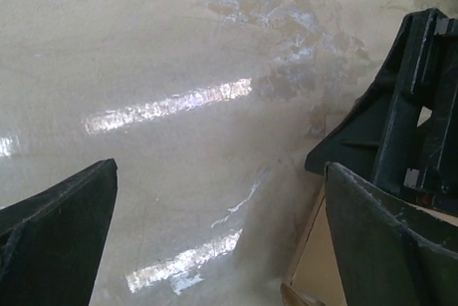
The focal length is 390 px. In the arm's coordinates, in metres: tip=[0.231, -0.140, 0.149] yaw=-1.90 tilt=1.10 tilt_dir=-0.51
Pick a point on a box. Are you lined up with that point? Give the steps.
Box: at (315, 301)
Where the gripper would land, going straight down: (159, 181)
Gap right in the picture ≈ 0.088 m
Gap up in the picture ≈ -0.072 m
Picture right, in the arm's axes = (cos(yaw), sin(yaw)) = (cos(-1.90), sin(-1.90)) = (-0.323, -0.946)
Picture up, in the arm's axes = (-sin(yaw), cos(yaw)) = (0.946, -0.323)
Move = gap right × picture right + gap up × picture up = 0.088 × (-0.323, -0.946) + (-0.072) × (0.946, -0.323) = (-0.097, -0.060) m
Target = tip + move = (0.231, -0.140) + (-0.097, -0.060) = (0.134, -0.200) m
Distance to move = √((-0.097)² + (-0.060)²) = 0.114 m
Lined up (within 0.02 m)? 0.114 ≥ 0.02, so no
